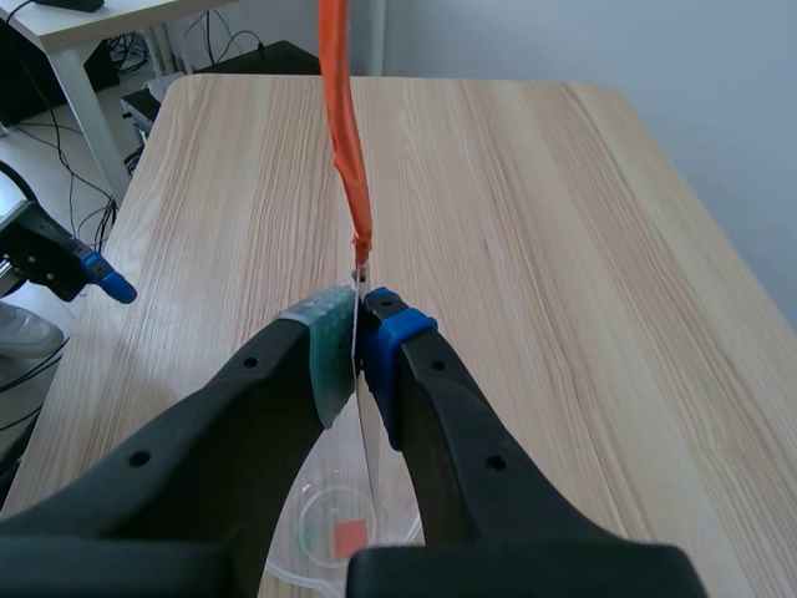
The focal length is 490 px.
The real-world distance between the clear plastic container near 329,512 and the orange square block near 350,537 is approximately 20 millimeters.
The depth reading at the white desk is 701 millimeters.
